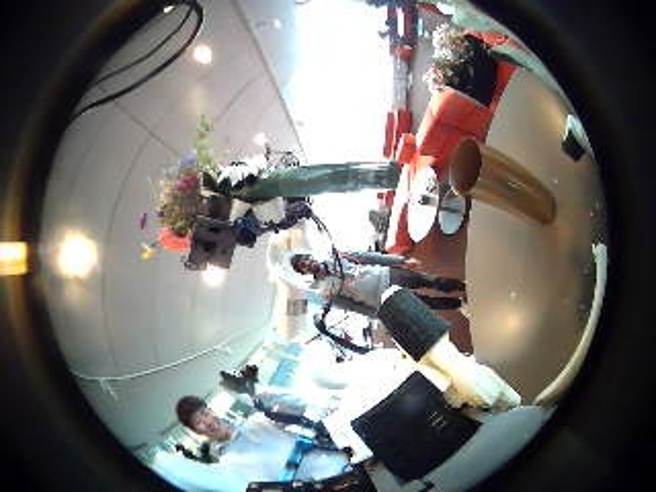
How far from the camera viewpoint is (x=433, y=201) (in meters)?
1.31

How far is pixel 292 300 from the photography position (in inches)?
15.65

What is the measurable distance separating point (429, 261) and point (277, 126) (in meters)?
3.81

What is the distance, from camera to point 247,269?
2637mm

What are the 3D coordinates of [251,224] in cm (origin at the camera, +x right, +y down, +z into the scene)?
(-10.2, -2.5, 20.5)

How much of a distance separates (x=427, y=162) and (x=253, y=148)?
2641 millimetres

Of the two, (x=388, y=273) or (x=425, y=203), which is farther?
(x=425, y=203)

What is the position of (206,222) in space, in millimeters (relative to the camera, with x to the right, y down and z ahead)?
(-150, -25, 167)

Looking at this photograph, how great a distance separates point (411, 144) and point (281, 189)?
2531 millimetres

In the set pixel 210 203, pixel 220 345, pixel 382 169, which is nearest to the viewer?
pixel 382 169

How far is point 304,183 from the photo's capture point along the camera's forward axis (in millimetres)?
172

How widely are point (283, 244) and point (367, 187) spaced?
13.85 inches

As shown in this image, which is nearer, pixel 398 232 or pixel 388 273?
pixel 388 273

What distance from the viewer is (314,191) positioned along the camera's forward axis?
177 millimetres

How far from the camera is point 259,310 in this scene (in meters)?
3.10

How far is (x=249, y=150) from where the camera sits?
2.17 m

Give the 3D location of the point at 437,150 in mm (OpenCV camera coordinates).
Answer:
(1164, -931, 1190)

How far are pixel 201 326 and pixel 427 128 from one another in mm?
3535

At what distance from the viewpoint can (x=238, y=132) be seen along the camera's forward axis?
1835 millimetres

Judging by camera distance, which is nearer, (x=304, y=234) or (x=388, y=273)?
(x=304, y=234)

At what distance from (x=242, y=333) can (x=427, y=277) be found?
3.23 meters

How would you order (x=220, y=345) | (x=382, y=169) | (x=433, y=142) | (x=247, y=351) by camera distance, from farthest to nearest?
(x=247, y=351) → (x=220, y=345) → (x=433, y=142) → (x=382, y=169)

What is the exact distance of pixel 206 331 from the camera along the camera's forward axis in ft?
5.61
